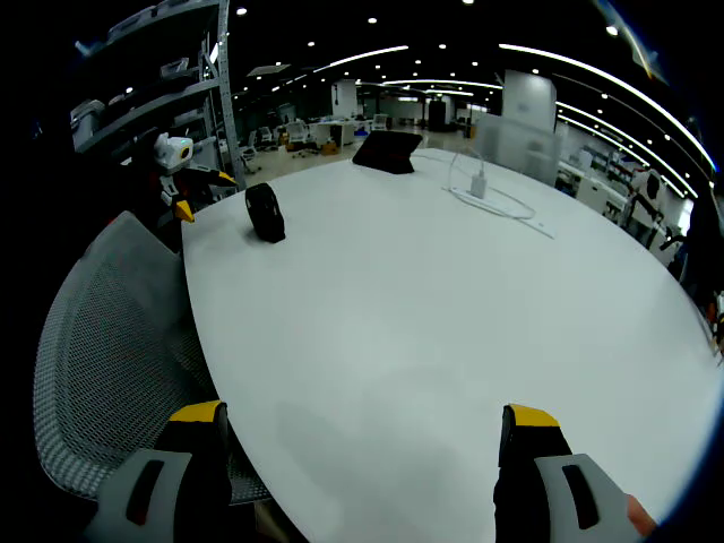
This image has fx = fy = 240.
(1) Tell me how far into the scene pixel [428, 119] sits, measured from the camera. (Unit: centimetres) Tell me briefly.
Solution: Roughly 467.4 cm.
(2) What distance separates pixel [460, 394] from the camera in centimetres? Tell me briefly.
Solution: About 17.9 cm.
(3) How far is pixel [373, 304] away from pixel [311, 174] in centimetres? Tell me briefly.
Solution: Looks like 55.5 cm.
(4) From the camera, how far is pixel [373, 304] in centimetres? Answer in a sentence.
Solution: The camera is 26.0 cm from pixel [373, 304].
